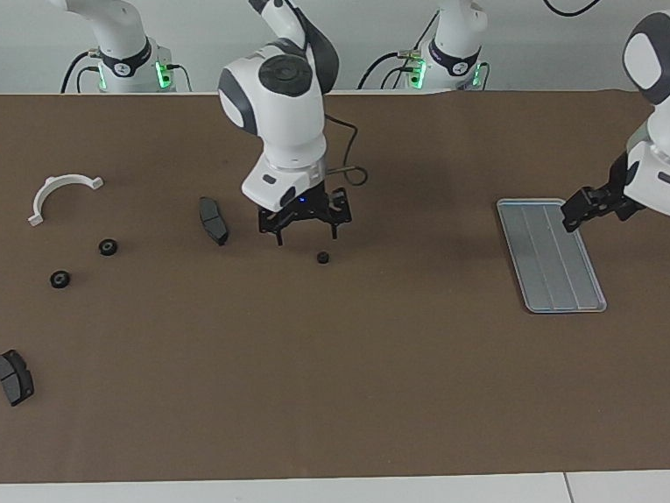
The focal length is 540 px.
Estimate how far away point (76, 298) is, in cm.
93.6
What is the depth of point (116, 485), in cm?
77.2
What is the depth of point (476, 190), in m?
1.087
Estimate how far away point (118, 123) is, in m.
1.184
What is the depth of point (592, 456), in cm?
80.4
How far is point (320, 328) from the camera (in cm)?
91.2
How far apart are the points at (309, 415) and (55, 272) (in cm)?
51.2
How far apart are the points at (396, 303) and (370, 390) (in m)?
0.159
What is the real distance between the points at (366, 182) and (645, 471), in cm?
64.8
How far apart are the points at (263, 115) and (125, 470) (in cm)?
54.9
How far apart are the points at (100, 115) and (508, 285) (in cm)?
91.7
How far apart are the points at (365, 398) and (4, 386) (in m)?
0.565
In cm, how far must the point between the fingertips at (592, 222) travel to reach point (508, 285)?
20.4
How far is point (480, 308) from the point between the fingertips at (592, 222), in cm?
23.8
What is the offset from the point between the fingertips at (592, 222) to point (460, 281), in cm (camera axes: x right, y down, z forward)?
-15.4, 11.5, 15.4
